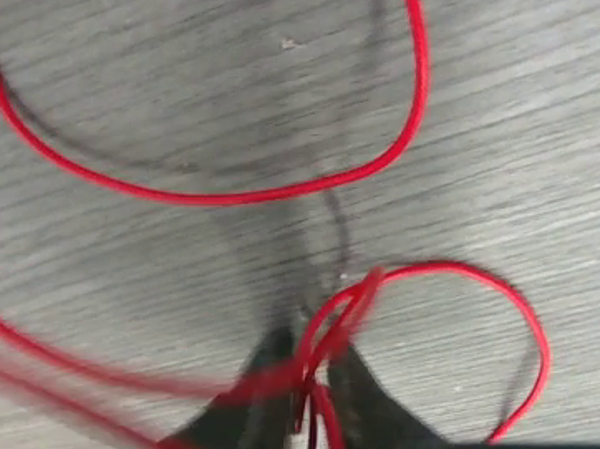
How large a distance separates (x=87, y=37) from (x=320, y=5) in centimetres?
3.5

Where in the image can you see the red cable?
(415,2)

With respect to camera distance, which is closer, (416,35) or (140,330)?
(416,35)

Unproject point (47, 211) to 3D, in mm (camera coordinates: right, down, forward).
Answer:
(-47, -2, 124)

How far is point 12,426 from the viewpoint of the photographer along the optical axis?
17.4 centimetres

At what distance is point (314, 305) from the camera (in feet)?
0.456

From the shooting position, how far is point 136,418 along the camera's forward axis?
170mm

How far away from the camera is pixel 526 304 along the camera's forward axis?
0.136m

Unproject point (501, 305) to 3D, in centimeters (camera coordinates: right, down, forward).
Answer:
(4.3, 1.7, 13.7)

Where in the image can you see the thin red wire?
(206, 196)

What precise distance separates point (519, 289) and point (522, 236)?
0.015 metres

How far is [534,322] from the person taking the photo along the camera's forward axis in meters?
0.140

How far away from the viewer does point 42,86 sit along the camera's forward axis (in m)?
0.107

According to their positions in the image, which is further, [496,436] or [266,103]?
[496,436]

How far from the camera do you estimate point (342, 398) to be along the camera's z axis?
0.102 metres

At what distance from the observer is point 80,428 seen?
0.569ft

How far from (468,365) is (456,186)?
5.4 centimetres

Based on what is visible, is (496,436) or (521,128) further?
(496,436)
